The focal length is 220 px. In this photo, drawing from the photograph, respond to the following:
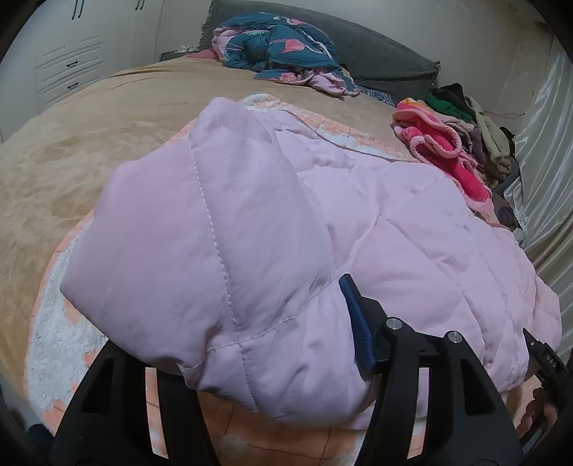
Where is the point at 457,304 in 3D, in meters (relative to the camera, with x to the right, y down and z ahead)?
(0.101, 0.045, 0.095)

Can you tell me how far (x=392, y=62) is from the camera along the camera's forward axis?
133.7 centimetres

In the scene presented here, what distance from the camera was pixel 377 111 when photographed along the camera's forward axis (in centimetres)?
100.0

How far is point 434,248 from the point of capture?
4.72 inches

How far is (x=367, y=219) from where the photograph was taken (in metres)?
0.135

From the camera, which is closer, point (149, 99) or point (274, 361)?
point (274, 361)

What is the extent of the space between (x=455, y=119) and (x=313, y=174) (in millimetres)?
1774

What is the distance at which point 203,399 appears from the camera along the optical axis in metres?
0.116

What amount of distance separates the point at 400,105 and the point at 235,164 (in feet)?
3.306

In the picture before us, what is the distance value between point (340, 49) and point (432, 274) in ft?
6.615

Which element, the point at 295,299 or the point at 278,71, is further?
the point at 278,71

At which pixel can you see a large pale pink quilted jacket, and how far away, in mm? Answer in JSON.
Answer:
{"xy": [376, 222], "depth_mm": 135}

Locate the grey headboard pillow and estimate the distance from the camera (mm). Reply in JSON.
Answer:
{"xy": [387, 61], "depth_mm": 1342}

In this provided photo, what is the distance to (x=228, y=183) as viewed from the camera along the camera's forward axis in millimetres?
72

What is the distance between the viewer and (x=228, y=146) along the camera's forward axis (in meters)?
0.078

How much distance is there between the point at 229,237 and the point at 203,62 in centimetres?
157.2

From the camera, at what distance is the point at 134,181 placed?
62 millimetres

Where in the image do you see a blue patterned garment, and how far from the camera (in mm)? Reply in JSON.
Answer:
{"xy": [279, 47], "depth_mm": 818}

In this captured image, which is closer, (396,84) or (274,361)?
(274,361)

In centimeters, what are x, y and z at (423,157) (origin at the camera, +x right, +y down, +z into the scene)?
(47.0, -24.4, 62.3)
